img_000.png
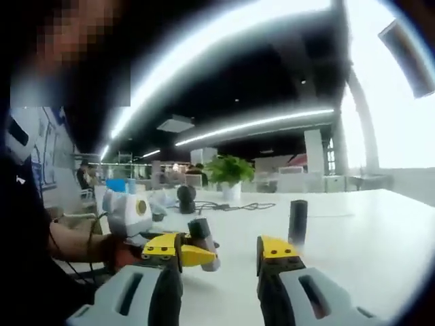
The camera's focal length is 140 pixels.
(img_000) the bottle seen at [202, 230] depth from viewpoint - 17.5 centimetres
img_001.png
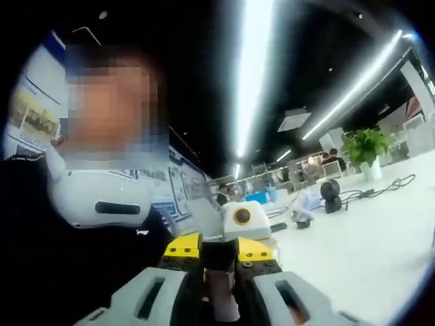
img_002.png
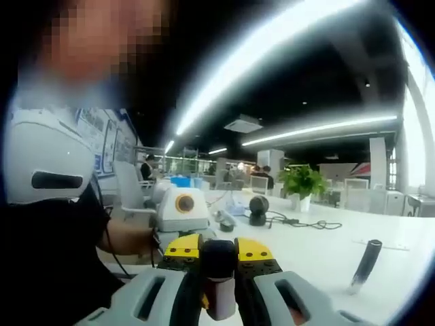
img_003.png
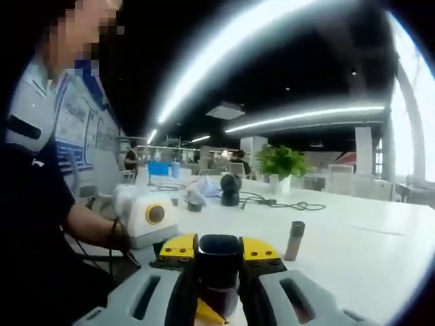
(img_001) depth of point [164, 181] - 248.1 centimetres
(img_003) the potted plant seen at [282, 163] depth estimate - 81.0 centimetres
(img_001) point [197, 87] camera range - 208.5 centimetres
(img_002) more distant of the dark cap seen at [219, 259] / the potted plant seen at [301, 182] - The potted plant
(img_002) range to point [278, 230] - 54.2 centimetres
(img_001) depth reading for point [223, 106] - 267.7 centimetres
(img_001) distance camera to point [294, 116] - 326.0 centimetres
